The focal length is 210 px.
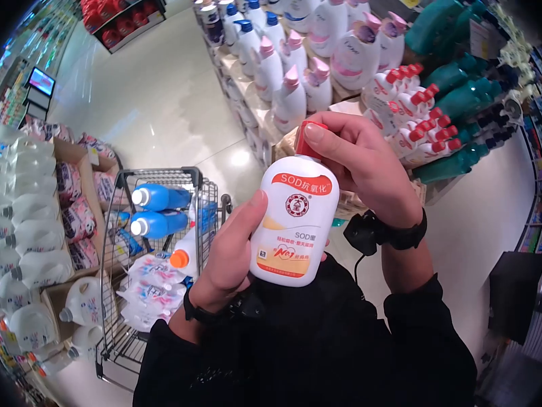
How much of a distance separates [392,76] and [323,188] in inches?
14.88

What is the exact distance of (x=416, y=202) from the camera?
173mm

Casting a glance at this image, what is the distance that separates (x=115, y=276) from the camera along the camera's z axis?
2.026ft

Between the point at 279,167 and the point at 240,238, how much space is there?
0.219 ft

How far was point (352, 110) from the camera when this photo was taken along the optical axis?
1.523ft

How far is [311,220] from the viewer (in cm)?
17.1

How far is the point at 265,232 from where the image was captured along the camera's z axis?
180 millimetres

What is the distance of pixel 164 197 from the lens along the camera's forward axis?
677 mm

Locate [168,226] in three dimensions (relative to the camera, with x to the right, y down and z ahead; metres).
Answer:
(-0.384, 0.084, 0.712)

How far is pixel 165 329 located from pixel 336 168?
34.0cm

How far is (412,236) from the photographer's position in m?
0.191

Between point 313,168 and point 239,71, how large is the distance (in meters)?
0.674

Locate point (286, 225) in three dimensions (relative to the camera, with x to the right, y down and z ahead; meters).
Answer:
(0.013, 0.018, 0.173)

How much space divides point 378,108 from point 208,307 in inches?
16.95

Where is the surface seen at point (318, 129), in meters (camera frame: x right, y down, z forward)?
(0.037, -0.058, 0.153)

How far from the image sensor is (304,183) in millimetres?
165

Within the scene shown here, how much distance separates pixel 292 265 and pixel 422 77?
1.885 ft

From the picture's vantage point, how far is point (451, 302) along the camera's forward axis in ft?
2.481
